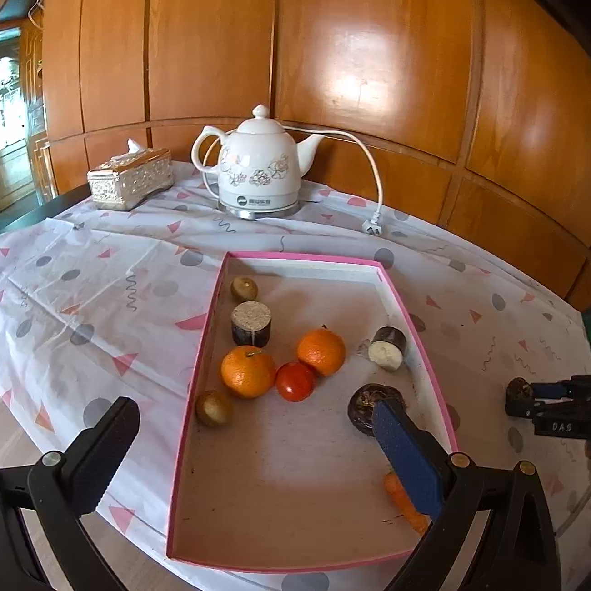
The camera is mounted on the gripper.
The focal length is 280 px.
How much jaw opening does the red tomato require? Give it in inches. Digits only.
1.1
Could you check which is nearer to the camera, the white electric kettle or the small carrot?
small carrot
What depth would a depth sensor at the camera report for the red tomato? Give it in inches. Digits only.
7.8
